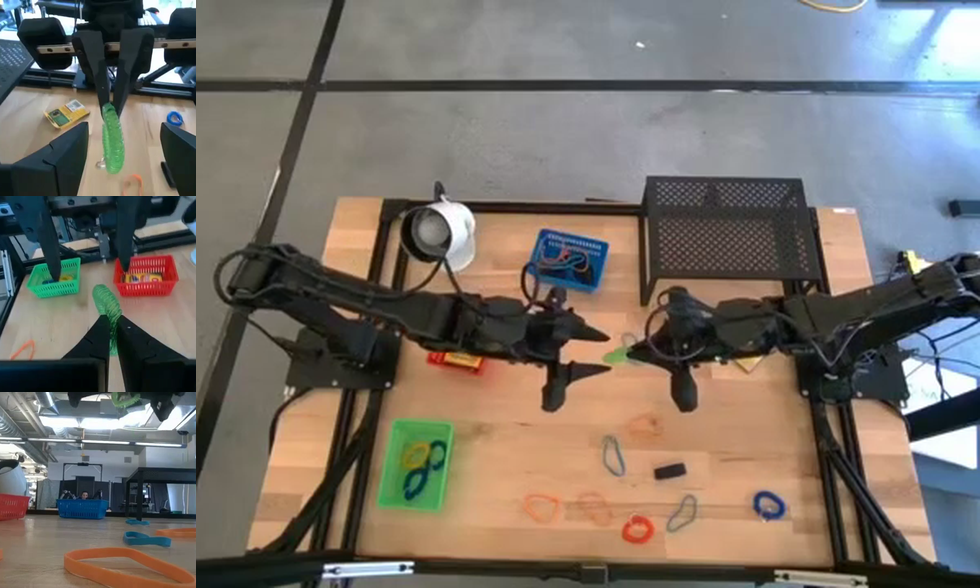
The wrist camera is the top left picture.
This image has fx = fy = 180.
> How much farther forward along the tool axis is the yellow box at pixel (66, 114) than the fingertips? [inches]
Still 13.7 in.
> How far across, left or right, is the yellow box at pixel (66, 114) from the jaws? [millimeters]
127 mm to the left to line up with the yellow box at pixel (66, 114).
